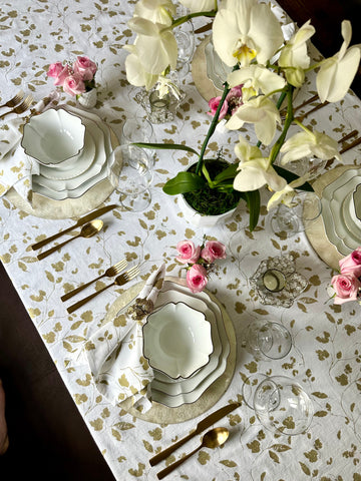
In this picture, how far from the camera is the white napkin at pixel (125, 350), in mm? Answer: Roughly 1484 millimetres
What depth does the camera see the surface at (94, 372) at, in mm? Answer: Roughly 1462 millimetres
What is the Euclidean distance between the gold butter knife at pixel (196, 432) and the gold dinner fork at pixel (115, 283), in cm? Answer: Roughly 38.4 centimetres
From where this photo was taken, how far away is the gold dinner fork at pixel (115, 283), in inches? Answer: Roughly 61.6 inches
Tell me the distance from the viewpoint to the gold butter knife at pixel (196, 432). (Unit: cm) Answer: Roughly 146.4 centimetres
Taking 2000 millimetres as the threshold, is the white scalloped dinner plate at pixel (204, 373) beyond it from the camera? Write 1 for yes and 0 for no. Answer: 0
